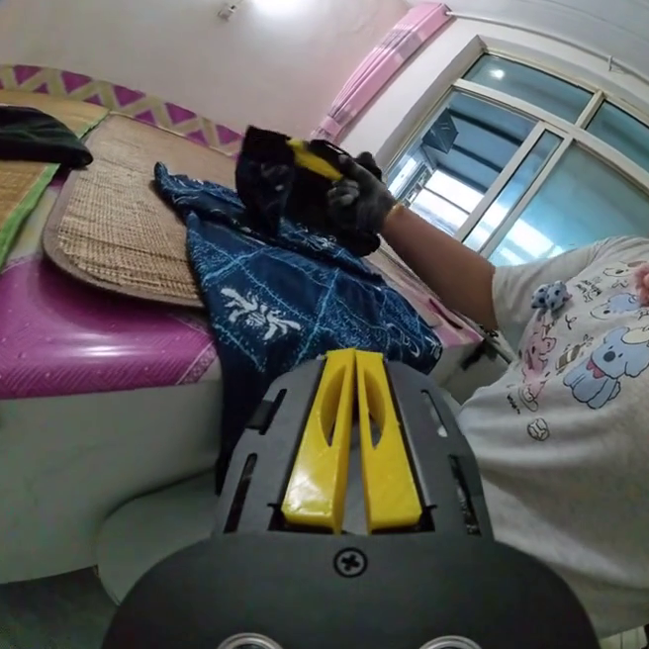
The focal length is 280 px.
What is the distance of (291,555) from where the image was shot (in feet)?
0.145

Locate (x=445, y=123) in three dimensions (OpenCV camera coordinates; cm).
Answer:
(114.6, -207.8, 224.0)

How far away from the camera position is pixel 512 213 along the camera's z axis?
1.544 meters

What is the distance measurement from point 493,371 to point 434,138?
2.368 m

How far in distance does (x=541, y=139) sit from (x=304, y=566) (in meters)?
2.521

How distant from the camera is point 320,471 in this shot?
0.227ft

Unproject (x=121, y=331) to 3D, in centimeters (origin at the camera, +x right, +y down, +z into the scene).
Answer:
(-16.5, 0.3, 19.4)

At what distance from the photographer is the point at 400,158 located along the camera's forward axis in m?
2.166

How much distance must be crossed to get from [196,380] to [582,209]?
2290mm

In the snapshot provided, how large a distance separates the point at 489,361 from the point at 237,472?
1640 mm

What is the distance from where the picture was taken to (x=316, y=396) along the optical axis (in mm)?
95

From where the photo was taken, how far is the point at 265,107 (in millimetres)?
2086

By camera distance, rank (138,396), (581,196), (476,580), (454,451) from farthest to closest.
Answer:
1. (581,196)
2. (138,396)
3. (454,451)
4. (476,580)

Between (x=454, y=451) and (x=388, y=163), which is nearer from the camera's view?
(x=454, y=451)

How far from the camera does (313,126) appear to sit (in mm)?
2391

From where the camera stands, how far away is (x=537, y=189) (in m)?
1.421

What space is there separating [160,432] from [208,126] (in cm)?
263.1

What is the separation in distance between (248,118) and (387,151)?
1.264 metres

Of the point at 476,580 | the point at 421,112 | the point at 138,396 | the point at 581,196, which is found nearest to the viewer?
the point at 476,580

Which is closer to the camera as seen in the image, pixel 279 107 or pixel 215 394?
pixel 215 394

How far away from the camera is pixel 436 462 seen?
6.7 centimetres

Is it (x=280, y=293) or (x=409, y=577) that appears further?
(x=280, y=293)

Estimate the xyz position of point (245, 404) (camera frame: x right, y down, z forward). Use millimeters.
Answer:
(-76, 74, 255)
